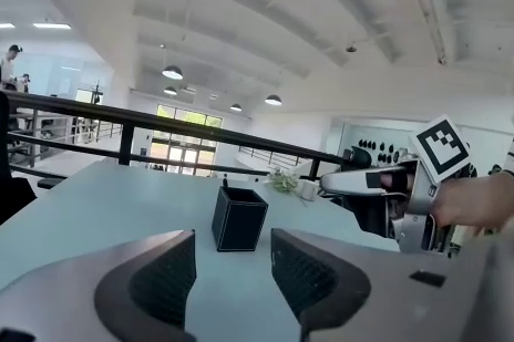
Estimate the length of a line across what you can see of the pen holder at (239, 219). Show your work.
True span ~ 14.9 cm
Edges: (231, 251), (245, 189)
Span in the image = sqrt((245 - 231)**2 + (251 - 189)**2) = 64 px
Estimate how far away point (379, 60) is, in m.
3.433
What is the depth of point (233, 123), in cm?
738.6
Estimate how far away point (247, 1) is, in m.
2.960
